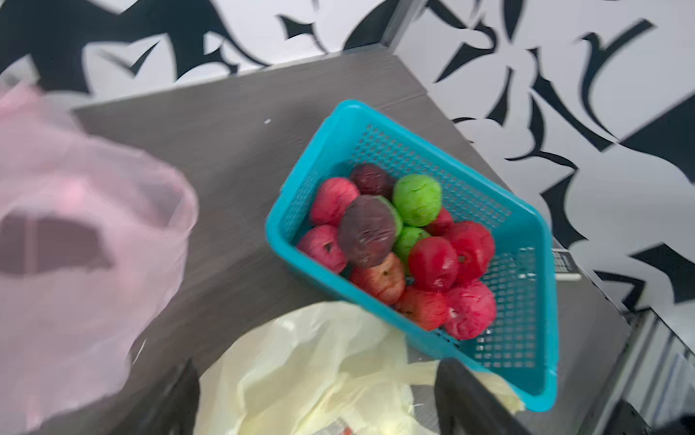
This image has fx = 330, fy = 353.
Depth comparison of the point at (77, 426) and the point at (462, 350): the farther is the point at (462, 350).
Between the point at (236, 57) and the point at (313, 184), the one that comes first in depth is the point at (313, 184).
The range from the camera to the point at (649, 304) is 26.9 inches.
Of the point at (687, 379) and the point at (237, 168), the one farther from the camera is the point at (687, 379).
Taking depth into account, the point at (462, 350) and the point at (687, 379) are 17.1 inches apart.
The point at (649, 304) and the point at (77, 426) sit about 35.2 inches from each other.
